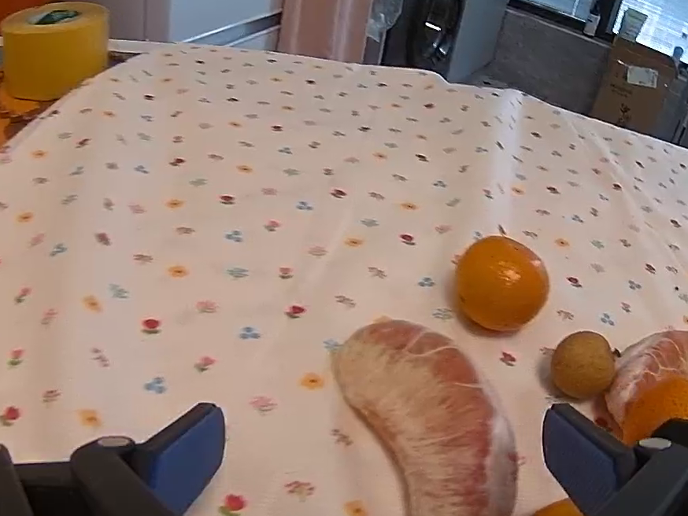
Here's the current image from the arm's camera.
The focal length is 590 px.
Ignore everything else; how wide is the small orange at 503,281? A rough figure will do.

I'd put it at 4 cm.

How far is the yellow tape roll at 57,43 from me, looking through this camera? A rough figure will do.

Somewhere near 32 cm.

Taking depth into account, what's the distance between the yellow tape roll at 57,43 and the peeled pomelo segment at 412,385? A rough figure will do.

roughly 32 cm

